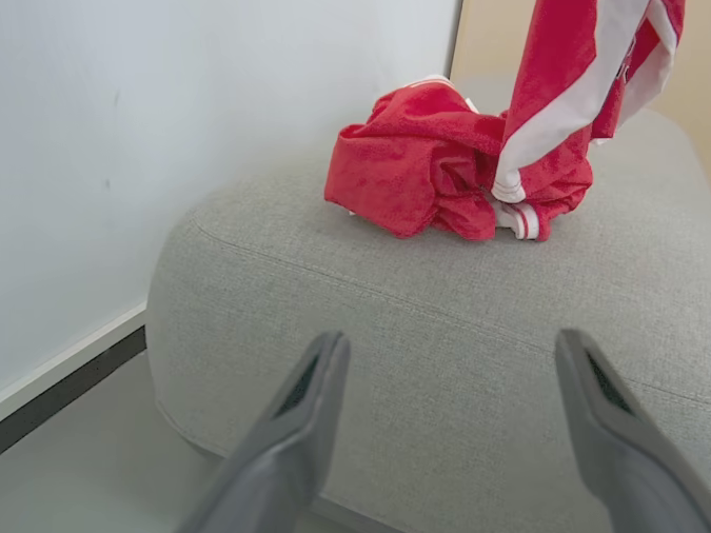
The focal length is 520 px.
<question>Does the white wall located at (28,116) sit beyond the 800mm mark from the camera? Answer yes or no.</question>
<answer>No</answer>
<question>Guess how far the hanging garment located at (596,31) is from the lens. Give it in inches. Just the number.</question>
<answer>11.6</answer>
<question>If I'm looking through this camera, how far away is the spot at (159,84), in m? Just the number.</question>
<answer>0.695</answer>
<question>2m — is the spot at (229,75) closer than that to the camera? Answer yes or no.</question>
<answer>Yes</answer>
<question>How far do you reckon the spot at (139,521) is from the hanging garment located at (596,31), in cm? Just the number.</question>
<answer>62.3</answer>
